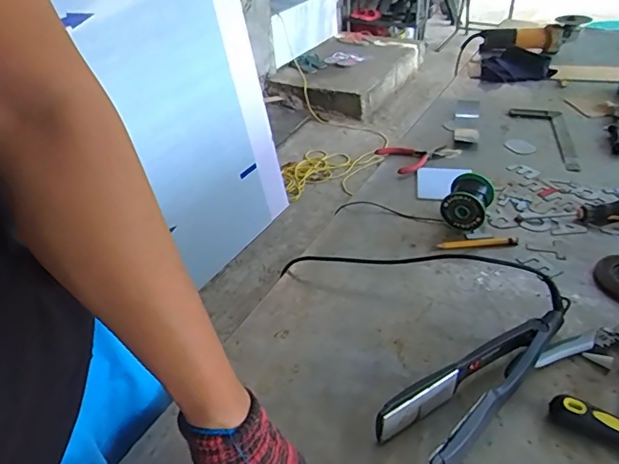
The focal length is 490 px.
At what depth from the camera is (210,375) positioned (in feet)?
1.151

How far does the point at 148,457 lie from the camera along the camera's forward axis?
0.514 m

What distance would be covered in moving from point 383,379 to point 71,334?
0.342m

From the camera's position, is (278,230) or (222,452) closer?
(222,452)

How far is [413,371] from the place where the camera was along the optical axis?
1.925 ft

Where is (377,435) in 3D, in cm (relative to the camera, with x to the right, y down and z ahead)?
(7.0, 20.9, 50.6)

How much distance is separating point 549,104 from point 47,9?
1198mm

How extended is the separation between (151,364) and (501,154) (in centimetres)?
87.0

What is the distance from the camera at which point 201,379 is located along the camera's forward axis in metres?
0.347

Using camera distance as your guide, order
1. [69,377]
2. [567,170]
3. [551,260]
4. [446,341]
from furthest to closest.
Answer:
[567,170] > [551,260] > [446,341] > [69,377]

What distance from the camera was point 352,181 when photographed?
243.7cm

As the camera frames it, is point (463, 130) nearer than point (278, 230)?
Yes

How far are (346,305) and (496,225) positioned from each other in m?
0.319

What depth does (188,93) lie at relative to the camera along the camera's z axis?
176.8 centimetres

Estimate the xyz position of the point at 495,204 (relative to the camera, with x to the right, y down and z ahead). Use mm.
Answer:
(322, -48, 854)

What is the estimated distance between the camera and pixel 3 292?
0.310m

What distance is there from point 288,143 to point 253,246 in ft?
2.775

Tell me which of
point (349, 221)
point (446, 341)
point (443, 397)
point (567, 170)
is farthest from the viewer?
point (567, 170)

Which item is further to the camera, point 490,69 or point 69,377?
point 490,69

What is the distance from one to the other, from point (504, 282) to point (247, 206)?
141.4cm

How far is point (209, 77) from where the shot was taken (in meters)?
1.781

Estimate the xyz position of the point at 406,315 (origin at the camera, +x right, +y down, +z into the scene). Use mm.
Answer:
(131, 112, 663)

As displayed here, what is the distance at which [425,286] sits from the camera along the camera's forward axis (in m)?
0.706
